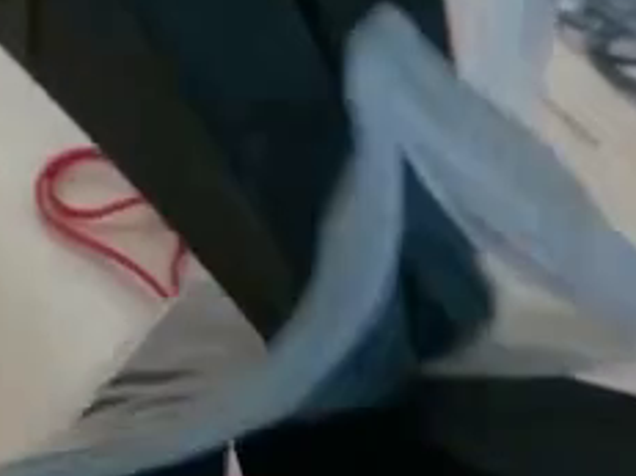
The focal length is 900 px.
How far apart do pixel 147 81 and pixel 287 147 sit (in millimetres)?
10

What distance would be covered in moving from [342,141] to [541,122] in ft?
0.904

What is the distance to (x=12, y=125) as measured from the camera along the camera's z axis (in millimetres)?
276

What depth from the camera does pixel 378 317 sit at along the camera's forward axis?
0.054 m

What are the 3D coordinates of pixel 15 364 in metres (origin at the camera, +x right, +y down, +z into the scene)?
(-0.080, 0.034, 0.229)

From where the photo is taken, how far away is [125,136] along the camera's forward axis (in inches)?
2.46

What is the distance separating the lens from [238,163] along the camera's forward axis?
5.2 centimetres

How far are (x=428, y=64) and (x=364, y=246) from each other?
0.039 ft

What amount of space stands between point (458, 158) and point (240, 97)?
0.046 ft

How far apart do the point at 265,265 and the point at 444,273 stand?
0.034ft

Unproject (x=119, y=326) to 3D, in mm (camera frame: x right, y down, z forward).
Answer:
(-54, 24, 242)

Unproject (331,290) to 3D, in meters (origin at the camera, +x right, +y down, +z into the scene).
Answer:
(0.001, 0.003, 0.054)

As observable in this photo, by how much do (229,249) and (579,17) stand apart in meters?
0.323

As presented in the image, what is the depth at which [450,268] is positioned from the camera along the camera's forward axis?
0.181 feet

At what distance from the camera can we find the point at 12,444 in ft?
0.712

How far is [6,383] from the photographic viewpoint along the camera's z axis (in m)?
0.226

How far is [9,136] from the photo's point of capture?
27.4 cm

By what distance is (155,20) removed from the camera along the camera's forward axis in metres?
0.050
